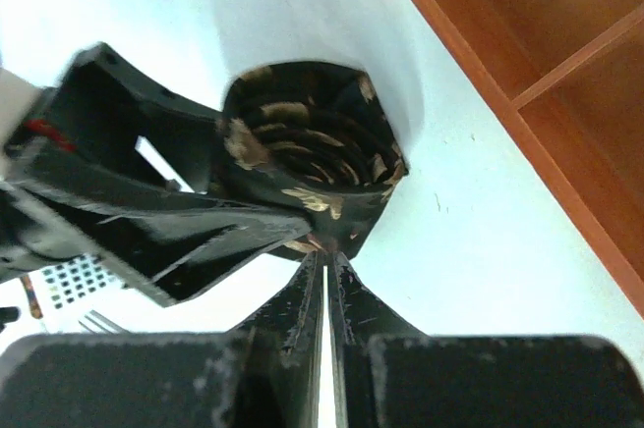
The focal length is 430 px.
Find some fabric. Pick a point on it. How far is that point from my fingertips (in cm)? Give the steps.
Where the fingertips would meet: at (324, 257), depth ≈ 14.9 cm
Fabric: at (306, 154), depth ≈ 22.4 cm
Forward = object depth − fingertip depth = 22.4 − 14.9 = 7.5 cm
Right of the fingertips ≈ -1.0 cm
Down from the fingertips ≈ -4.5 cm
Straight-line distance = √(forward² + right² + down²) = √(7.5² + (-1.0)² + (-4.5)²) = 8.8 cm
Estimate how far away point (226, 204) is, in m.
0.196
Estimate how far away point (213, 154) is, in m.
0.201
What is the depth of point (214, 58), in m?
0.303
